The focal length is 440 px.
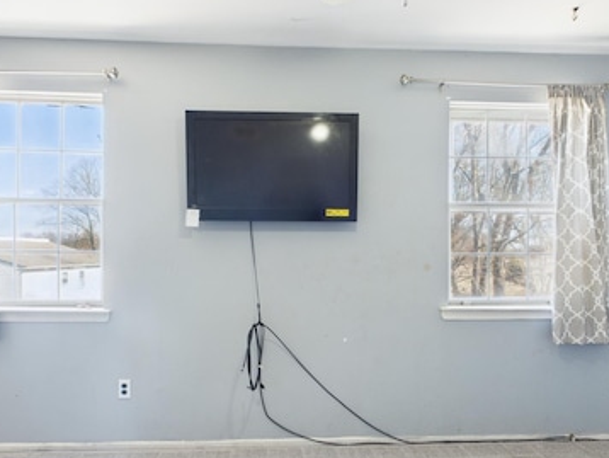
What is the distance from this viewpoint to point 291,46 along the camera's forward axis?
2.76m

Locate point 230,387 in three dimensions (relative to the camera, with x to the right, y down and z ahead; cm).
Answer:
(-46, 99, 278)

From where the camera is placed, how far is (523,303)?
2881 mm

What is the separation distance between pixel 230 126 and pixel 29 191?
136 centimetres

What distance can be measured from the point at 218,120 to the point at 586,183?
2324 millimetres

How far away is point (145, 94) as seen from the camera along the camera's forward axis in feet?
9.02

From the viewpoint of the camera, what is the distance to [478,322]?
2827mm

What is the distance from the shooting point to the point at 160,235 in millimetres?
2769

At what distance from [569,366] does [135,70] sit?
3.37 meters

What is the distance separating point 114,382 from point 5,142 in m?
1.67

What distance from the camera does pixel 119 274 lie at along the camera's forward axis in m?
2.77

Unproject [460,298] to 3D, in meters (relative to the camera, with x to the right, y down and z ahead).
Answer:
(1.03, 0.46, 2.88)

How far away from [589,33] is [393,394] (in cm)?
251

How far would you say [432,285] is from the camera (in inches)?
111

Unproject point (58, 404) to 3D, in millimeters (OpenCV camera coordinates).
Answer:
(-1509, 1073, 2755)

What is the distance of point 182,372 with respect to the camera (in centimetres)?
278

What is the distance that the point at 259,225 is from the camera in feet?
9.11

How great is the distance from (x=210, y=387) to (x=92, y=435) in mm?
766
